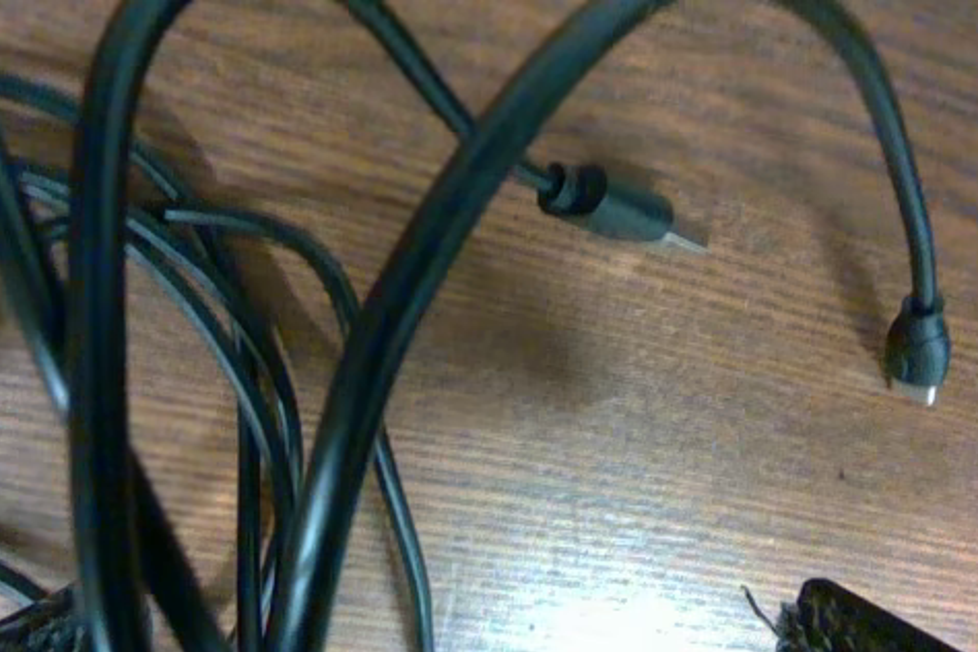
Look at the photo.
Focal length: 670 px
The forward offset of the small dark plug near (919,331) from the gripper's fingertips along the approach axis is 5.1 cm.
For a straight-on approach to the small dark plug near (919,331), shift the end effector 8.7 cm right and 2.2 cm up.
